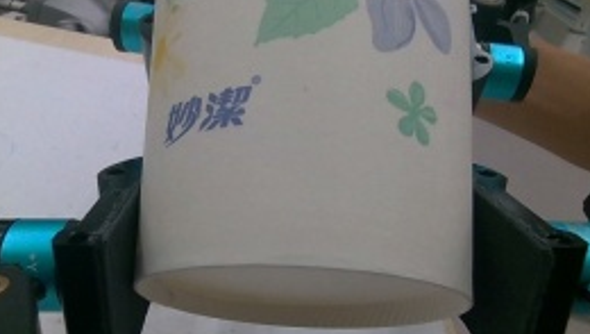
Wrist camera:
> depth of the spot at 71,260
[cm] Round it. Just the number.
7
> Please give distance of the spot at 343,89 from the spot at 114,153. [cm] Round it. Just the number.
34
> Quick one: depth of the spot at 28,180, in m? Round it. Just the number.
0.32
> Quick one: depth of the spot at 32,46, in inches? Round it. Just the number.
20
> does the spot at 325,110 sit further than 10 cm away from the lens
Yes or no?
no
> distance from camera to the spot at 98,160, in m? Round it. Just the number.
0.36
